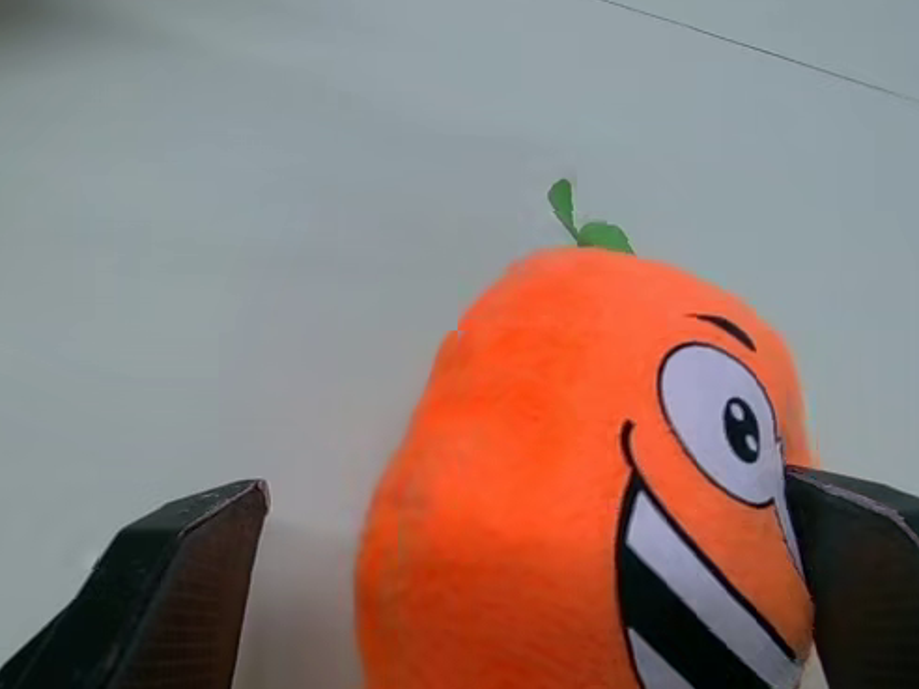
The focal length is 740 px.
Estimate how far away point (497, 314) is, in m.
0.102
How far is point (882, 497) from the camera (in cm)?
8.0
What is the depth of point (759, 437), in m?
0.094
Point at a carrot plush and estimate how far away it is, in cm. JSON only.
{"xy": [583, 605], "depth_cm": 7.5}
